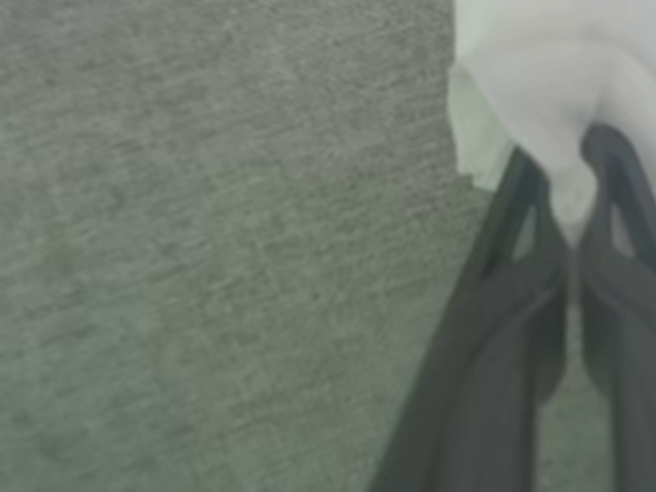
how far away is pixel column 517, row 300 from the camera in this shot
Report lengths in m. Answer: 0.076 m
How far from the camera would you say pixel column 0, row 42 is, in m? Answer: 0.122 m
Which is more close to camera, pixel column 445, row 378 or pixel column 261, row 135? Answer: Pixel column 445, row 378
